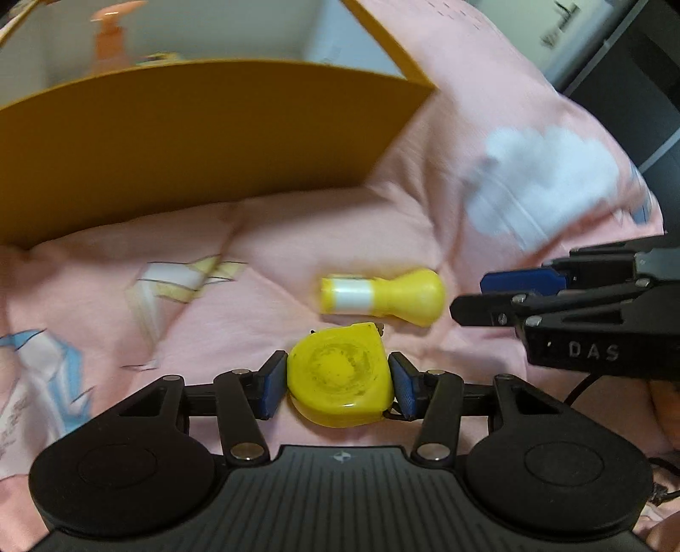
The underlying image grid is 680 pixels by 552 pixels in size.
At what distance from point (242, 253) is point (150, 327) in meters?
0.076

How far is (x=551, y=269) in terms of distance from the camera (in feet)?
0.517

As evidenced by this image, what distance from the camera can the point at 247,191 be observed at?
0.209 m

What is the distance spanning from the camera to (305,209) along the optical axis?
220mm

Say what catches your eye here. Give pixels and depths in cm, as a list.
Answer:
- yellow bottle (383, 297): 19.8 cm
- yellow tape measure (340, 377): 13.8 cm
- orange box (191, 149): 14.8 cm

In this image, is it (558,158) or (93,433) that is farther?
(558,158)

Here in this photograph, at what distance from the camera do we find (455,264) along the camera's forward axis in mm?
233

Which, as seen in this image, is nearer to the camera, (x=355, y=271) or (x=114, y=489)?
(x=114, y=489)

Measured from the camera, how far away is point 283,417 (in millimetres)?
148

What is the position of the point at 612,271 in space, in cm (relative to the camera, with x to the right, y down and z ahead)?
(14.9, -0.7, 12.7)

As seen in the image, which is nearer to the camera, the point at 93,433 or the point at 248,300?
the point at 93,433

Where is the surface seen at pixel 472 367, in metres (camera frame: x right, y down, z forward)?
(0.090, 0.057, 0.199)

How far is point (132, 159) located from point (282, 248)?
10.9 cm

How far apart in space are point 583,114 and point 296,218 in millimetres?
281

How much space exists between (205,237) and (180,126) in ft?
0.254

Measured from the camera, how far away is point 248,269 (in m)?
0.197

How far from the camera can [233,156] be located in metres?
0.169

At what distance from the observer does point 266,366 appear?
130mm
